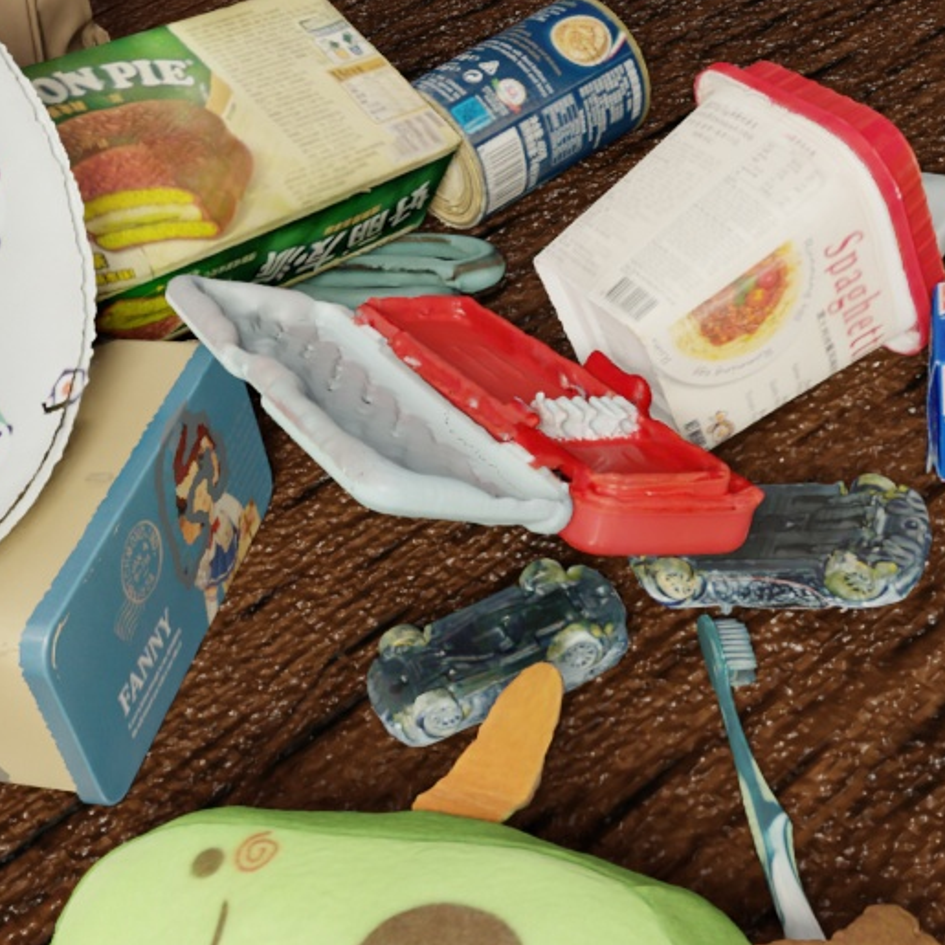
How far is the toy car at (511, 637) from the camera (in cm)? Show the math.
Edge pixels: (374, 711), (618, 593)
Actual span ≈ 9.1 cm
Apparent span = √((618 − 374)² + (711 − 593)²) = 271 px
Focal length ≈ 1680 px
Depth = focal length × actual span ÷ apparent span = 1680 × 9.1 ÷ 271 = 56.4 cm
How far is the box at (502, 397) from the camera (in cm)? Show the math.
Edge pixels: (169, 289), (760, 498)
Actual span ≈ 22.3 cm
Apparent span = √((760 − 169)² + (498 − 289)²) = 627 px
Depth = focal length × actual span ÷ apparent span = 1680 × 22.3 ÷ 627 = 59.8 cm
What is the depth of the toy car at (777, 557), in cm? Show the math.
Edge pixels: (629, 561), (929, 551)
Actual span ≈ 10.4 cm
Apparent span = √((929 − 629)² + (561 − 551)²) = 300 px
Depth = focal length × actual span ÷ apparent span = 1680 × 10.4 ÷ 300 = 58.2 cm
